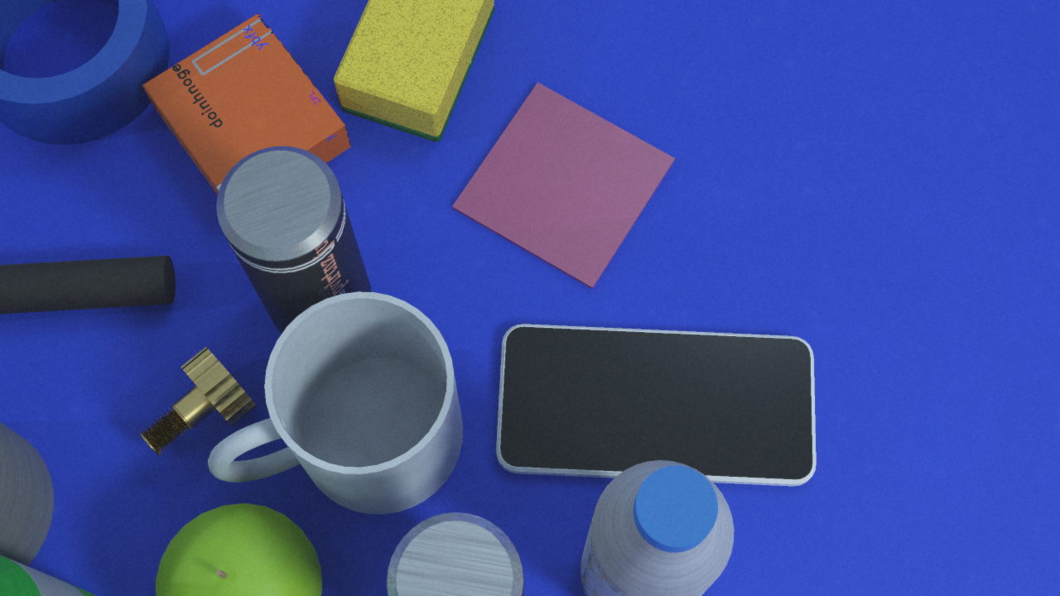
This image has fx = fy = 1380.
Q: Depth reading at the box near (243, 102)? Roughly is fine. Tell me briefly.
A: It's 72 cm away.
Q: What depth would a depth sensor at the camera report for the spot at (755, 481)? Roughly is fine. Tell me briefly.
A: Its depth is about 67 cm.
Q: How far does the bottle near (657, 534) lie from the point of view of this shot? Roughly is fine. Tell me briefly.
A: That's 50 cm.
